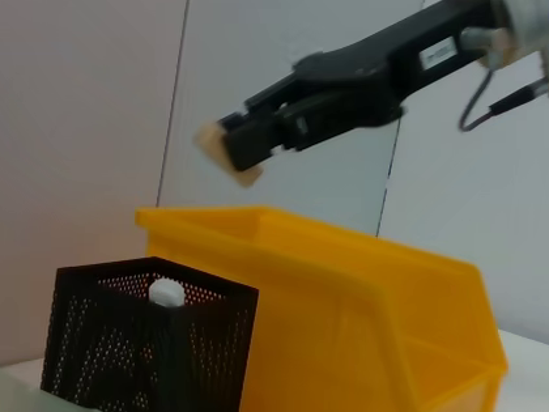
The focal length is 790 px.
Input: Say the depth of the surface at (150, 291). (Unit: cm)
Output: 35.3 centimeters
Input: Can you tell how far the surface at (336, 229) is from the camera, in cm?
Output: 58.3 centimeters
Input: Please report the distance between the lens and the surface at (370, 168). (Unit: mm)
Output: 923 millimeters
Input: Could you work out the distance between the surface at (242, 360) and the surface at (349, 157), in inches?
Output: 19.5 inches
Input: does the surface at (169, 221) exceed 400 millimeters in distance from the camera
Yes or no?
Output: Yes
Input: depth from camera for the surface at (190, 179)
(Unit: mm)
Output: 656 millimeters
